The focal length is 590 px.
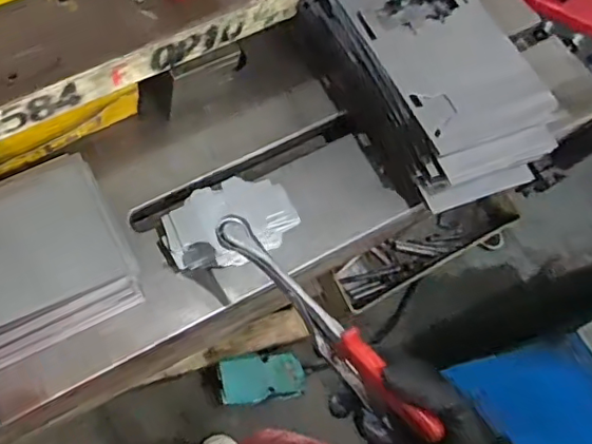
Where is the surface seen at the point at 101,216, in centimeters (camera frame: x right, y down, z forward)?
(-18.1, -0.4, 52.6)

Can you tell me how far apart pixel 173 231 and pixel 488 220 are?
0.584 meters

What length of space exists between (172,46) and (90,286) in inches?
9.10

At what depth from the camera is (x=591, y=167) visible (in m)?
1.679

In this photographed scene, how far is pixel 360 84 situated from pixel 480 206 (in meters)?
0.399

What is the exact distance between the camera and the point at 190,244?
554 millimetres

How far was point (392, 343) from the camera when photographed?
5.202 feet

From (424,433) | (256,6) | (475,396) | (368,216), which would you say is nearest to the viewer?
(424,433)

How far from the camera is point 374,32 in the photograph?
62.1 cm

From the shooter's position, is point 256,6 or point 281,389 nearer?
point 256,6

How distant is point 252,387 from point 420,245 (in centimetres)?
59.1

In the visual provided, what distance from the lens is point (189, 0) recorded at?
1.737ft

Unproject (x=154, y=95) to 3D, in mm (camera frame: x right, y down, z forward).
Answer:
(-152, -136, 613)

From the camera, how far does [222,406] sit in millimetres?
1363

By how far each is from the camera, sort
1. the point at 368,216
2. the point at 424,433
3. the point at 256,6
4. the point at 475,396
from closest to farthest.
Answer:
the point at 424,433 → the point at 256,6 → the point at 368,216 → the point at 475,396

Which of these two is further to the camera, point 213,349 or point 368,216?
point 213,349

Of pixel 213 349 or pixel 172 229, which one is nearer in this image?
pixel 172 229

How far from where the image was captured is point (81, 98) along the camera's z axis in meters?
0.497

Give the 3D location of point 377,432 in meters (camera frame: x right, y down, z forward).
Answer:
(0.055, 0.154, 0.464)

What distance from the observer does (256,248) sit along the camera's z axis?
479 mm

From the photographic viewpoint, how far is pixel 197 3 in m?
0.536

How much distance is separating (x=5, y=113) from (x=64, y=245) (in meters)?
0.130

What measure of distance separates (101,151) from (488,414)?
103.1 cm
